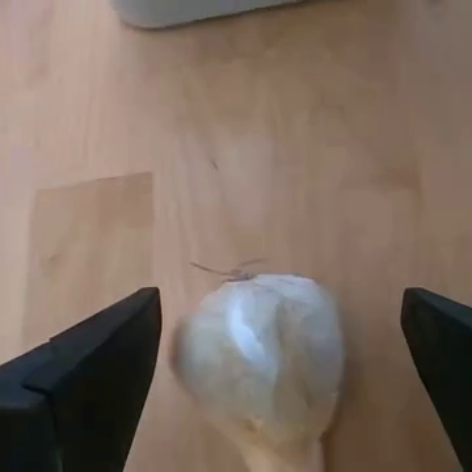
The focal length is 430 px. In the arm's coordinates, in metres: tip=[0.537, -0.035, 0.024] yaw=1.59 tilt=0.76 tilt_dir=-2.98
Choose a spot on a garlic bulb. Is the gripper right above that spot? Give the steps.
Garlic bulb: at (260, 342)
Going straight down, the gripper lands at: (284, 314)
Offset right in the picture ≈ -0.004 m
Offset up in the picture ≈ -0.011 m
Picture right, in the arm's axes = (cos(yaw), sin(yaw)) = (cos(1.59), sin(1.59)) = (-0.019, 1.000)
Picture up, in the arm's axes = (-sin(yaw), cos(yaw)) = (-1.000, -0.019)
Move = offset right × picture right + offset up × picture up = -0.004 × (-0.019, 1.000) + (-0.011) × (-1.000, -0.019) = (0.011, -0.004) m
Goal = tip + move = (0.537, -0.035) + (0.011, -0.004) = (0.548, -0.039) m
Distance to move = √(0.011² + (-0.004)²) = 0.012 m
Lined up (within 0.02 m)? 0.012 < 0.02, so yes
